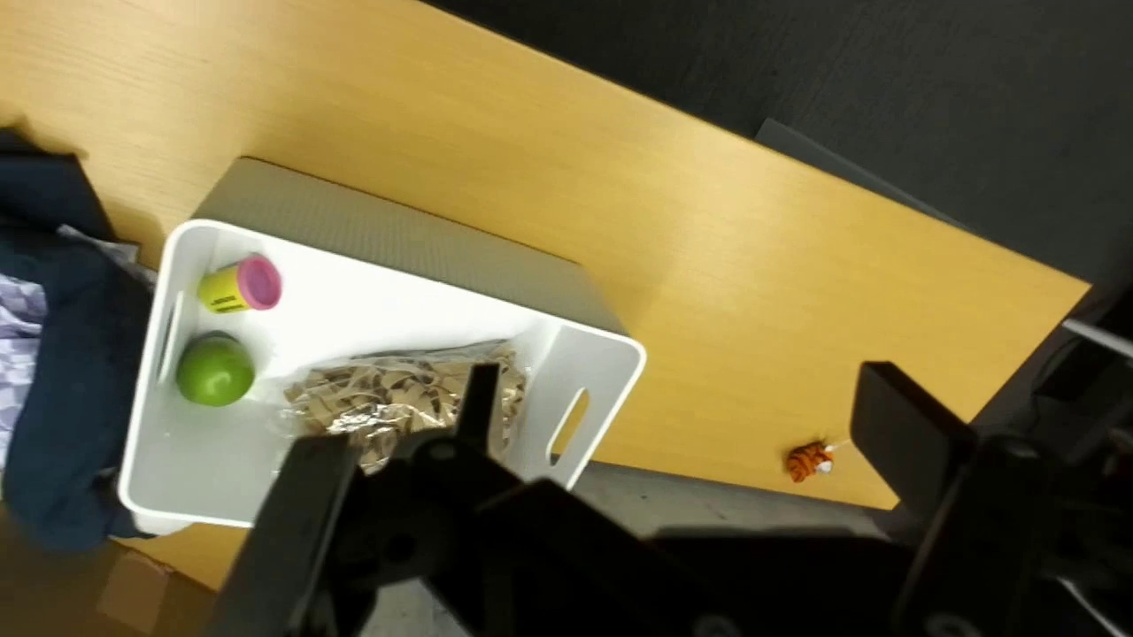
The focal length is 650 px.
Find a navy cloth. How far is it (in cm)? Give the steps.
Location: (68, 436)
Opposite edges: (75, 158), (75, 549)
Apparent size = 549 - 158 = 391 px
Real size: about 33.3 cm
Depth = focal length * real size / apparent size = 650 * 33.3 / 391 = 55.4 cm
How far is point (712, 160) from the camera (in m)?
0.648
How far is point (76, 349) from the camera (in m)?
0.511
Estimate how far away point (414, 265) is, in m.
0.506
